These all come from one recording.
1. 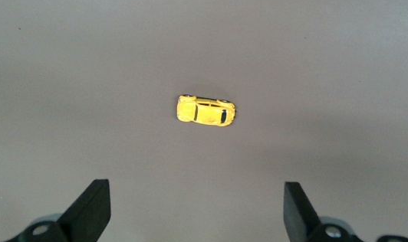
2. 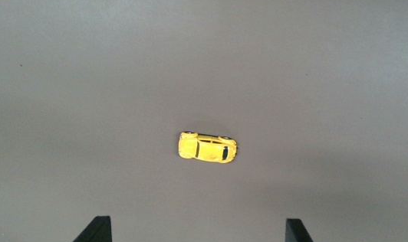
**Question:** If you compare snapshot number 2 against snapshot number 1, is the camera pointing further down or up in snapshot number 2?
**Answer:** Up

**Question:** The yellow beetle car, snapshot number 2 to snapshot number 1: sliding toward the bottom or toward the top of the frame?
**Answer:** Toward the top

